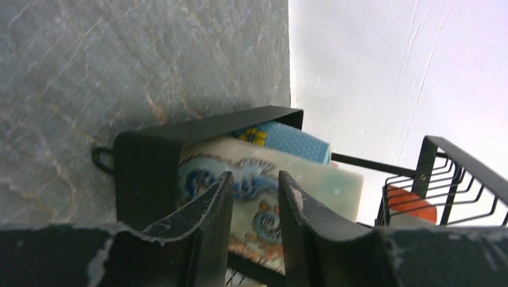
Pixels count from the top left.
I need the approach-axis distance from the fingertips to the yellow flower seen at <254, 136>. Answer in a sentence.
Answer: Depth-wise, along the approach, the yellow flower seen at <254, 136> lies in front of the fingers by 8.4 cm.
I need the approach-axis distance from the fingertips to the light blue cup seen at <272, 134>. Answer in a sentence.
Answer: Depth-wise, along the approach, the light blue cup seen at <272, 134> lies in front of the fingers by 8.5 cm.
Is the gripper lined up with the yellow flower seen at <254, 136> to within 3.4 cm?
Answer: No
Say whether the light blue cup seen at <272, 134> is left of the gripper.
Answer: No
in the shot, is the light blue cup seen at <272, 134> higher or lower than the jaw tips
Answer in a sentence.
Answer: The light blue cup seen at <272, 134> is higher in the shot.
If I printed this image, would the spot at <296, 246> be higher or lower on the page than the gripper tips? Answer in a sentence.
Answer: The spot at <296, 246> is lower in the image.
